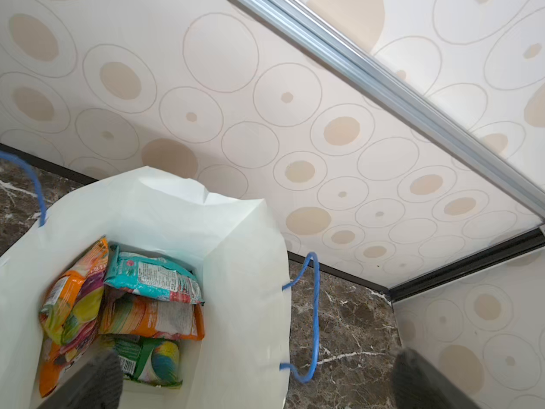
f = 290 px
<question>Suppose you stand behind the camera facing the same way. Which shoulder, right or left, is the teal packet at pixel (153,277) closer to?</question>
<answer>left</answer>
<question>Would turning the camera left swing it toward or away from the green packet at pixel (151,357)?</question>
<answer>toward</answer>
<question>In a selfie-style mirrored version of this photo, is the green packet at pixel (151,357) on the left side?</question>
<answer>no</answer>
